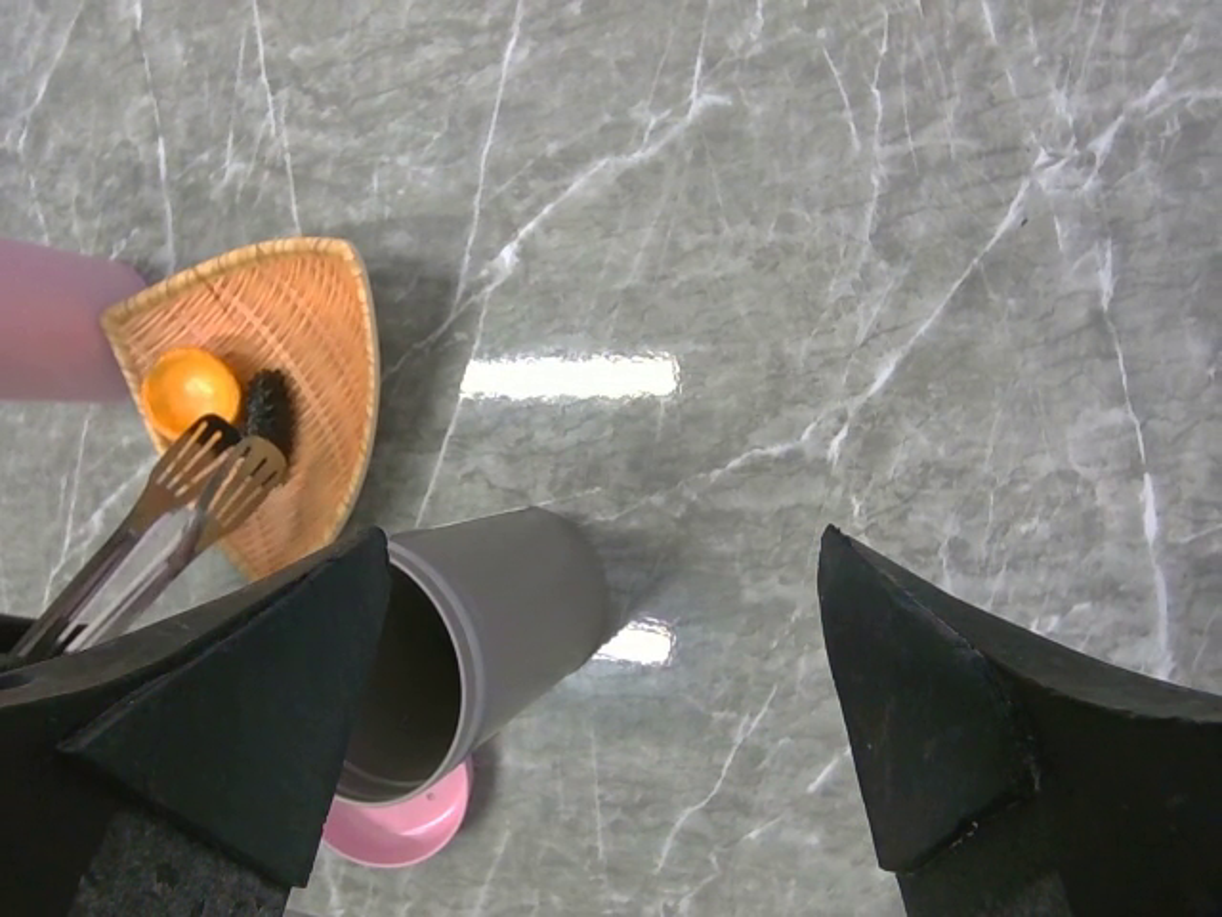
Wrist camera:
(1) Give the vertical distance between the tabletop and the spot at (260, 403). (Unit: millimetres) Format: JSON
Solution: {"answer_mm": 24}
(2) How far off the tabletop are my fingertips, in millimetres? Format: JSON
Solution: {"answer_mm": 263}
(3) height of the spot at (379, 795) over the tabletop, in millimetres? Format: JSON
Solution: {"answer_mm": 153}
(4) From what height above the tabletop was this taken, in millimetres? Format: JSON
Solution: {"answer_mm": 403}
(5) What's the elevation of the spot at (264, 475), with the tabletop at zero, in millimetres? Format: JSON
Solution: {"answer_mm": 41}
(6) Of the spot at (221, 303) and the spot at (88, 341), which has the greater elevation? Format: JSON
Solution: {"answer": "spot at (88, 341)"}
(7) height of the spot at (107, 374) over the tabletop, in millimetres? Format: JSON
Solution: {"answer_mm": 29}
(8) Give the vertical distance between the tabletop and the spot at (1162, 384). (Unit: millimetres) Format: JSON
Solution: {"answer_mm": 0}
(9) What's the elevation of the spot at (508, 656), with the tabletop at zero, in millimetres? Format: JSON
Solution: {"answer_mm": 127}
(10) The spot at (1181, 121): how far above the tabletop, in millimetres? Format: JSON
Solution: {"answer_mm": 0}
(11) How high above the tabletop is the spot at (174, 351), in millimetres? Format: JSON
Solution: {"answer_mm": 40}
